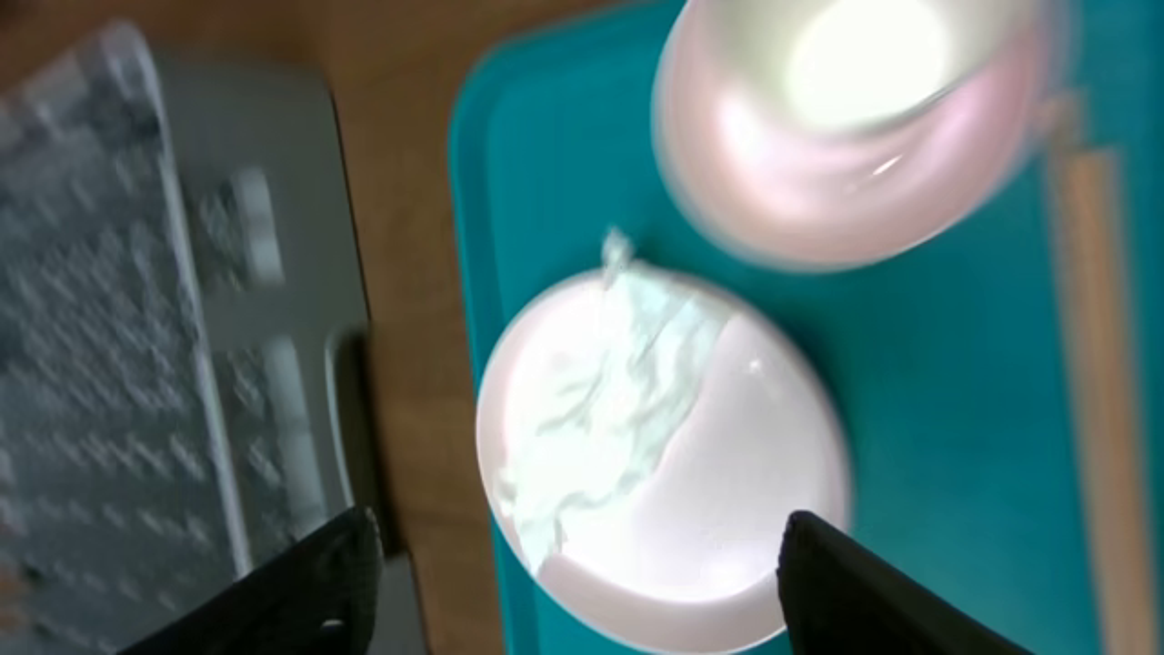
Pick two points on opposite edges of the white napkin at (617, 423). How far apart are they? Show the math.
True size: about 7.7 cm
Endpoints: (538, 384), (665, 446)
Size in pixels = sqrt((665 - 538)^2 + (446 - 384)^2) = 141 px
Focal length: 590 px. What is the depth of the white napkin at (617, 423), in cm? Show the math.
Depth = focal length * true size / size in pixels = 590 * 7.7 / 141 = 32.2 cm
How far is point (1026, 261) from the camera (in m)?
0.217
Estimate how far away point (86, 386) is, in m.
0.527
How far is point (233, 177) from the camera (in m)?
0.323
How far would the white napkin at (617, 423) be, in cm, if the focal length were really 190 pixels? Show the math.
Depth = focal length * true size / size in pixels = 190 * 7.7 / 141 = 10.4 cm
